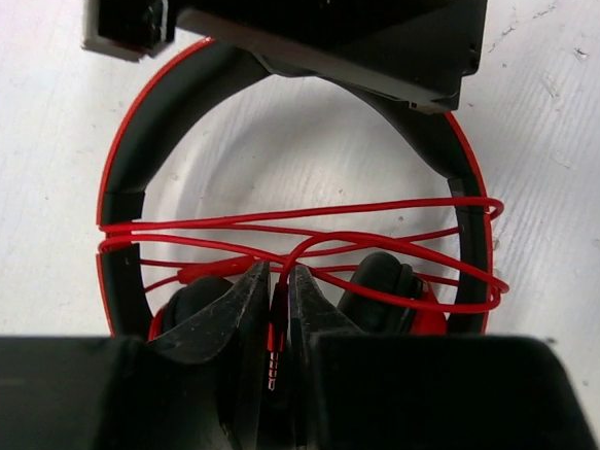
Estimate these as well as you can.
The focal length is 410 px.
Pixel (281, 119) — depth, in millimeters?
Maybe 226 mm.
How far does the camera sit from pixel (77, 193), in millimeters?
Close to 253 mm.
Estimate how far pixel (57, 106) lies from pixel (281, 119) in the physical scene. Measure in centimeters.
The distance is about 14.8 cm.
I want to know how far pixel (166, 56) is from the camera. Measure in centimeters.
It's roughly 23.7 cm from the lens.
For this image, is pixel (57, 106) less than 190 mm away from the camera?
no
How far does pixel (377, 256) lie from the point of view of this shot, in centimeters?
That's 16.6 cm.
